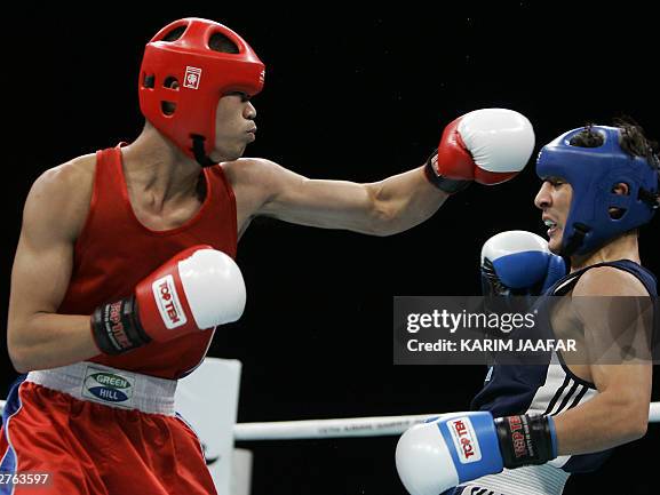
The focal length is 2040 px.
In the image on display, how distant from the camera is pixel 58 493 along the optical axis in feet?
14.0

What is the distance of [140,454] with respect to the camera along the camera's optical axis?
185 inches

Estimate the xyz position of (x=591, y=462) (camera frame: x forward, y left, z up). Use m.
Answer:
(4.75, -0.61, -0.50)

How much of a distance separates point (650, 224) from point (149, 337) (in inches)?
263

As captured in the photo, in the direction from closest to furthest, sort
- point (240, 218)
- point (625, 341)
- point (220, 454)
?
point (625, 341), point (240, 218), point (220, 454)

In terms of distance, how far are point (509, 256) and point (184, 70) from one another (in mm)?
1125

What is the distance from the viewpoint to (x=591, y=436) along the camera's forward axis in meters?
4.20

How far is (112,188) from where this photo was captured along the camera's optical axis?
4793 mm

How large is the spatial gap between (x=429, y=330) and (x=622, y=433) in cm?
251

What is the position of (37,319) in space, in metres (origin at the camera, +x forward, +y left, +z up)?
(4.52, 0.65, -0.16)

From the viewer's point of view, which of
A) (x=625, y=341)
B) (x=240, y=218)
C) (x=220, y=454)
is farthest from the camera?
(x=220, y=454)

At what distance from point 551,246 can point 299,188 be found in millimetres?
762

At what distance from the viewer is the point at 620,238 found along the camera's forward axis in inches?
193

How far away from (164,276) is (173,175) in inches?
28.6

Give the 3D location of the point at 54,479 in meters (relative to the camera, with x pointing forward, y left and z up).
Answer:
(4.31, 0.58, -0.49)

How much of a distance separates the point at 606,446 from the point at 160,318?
3.19 ft

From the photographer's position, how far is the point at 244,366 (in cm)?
1105

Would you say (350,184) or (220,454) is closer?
(350,184)

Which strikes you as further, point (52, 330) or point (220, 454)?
point (220, 454)

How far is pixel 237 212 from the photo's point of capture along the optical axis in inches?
204

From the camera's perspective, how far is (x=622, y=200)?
4781 mm

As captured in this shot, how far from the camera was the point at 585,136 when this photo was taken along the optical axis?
4.91 meters
